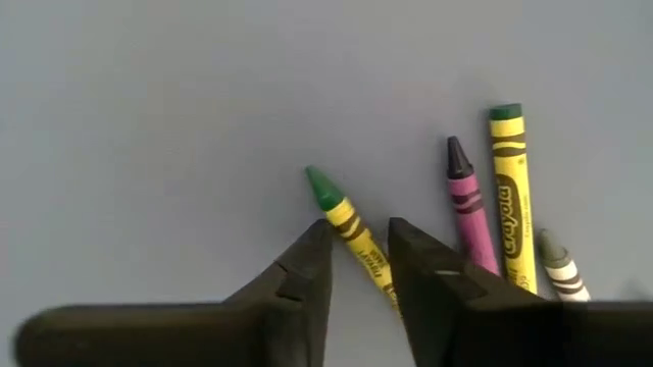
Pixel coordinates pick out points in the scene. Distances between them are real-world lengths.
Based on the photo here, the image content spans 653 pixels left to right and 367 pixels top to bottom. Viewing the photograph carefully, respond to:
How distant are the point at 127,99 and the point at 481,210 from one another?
11.0cm

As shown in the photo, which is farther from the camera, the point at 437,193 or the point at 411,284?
the point at 437,193

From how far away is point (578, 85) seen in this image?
0.100 meters

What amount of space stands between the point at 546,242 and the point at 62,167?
155 millimetres

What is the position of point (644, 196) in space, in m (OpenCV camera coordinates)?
(0.106, 0.005, 0.109)

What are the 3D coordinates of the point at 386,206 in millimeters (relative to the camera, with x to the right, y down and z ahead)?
(20, 8, 106)

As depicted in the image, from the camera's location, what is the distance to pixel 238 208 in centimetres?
10.4

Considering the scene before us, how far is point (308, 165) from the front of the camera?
10.2 centimetres

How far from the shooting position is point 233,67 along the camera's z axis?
0.095 meters

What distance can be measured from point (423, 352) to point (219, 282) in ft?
0.219

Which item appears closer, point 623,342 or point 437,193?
point 623,342

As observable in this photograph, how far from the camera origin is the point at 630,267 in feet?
0.378

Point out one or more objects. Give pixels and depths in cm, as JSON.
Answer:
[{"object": "green-tipped yellow-wrapped crayon", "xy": [347, 224], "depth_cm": 10.3}, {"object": "pink-wrapped crayon", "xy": [468, 208], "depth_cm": 10.0}]

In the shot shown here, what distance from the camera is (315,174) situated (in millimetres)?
102

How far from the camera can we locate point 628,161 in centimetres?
10.6

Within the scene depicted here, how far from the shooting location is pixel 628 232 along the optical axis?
0.112 metres

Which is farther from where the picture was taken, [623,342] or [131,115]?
[131,115]

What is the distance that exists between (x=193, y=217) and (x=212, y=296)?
0.028 m
